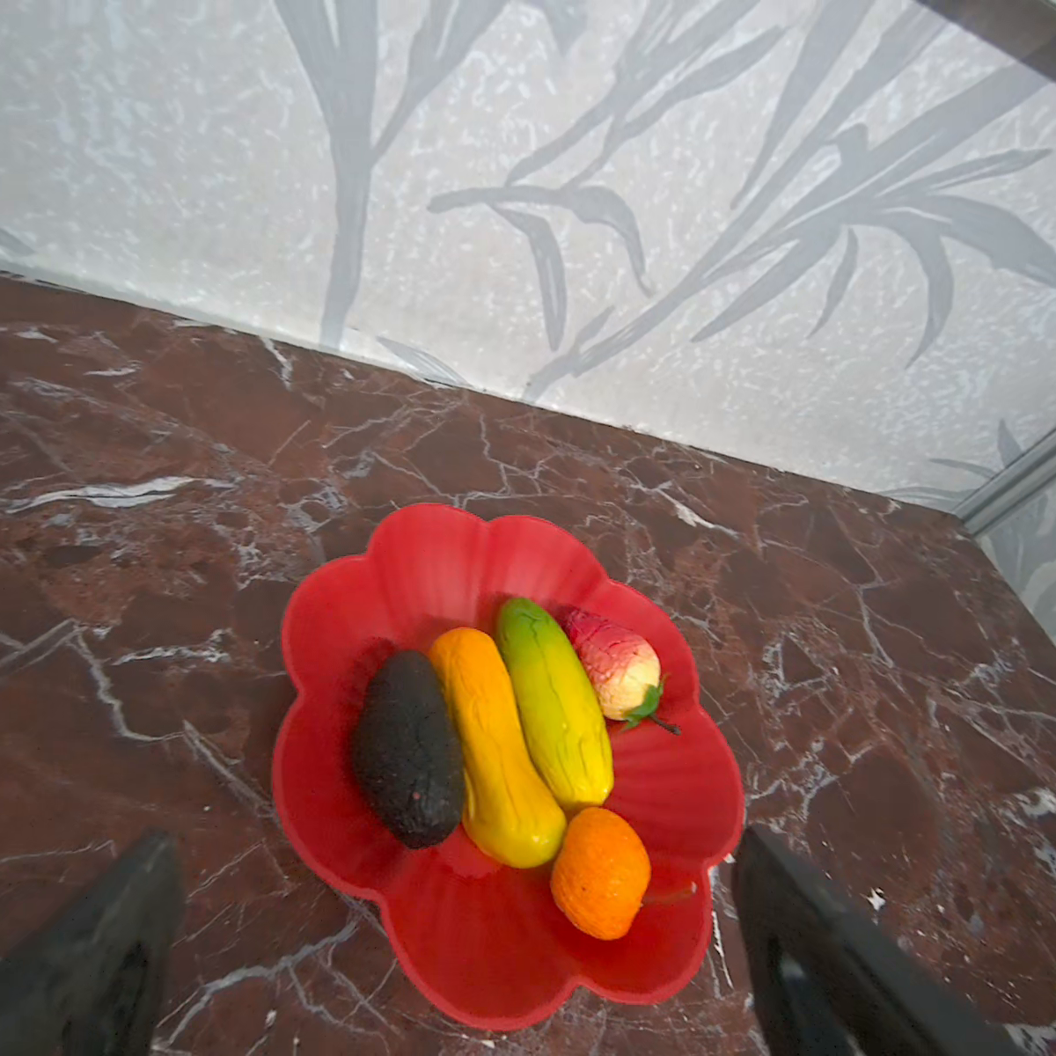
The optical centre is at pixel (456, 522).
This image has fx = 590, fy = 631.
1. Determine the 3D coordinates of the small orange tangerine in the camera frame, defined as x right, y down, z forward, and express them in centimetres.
(6.6, 14.6, 26.8)
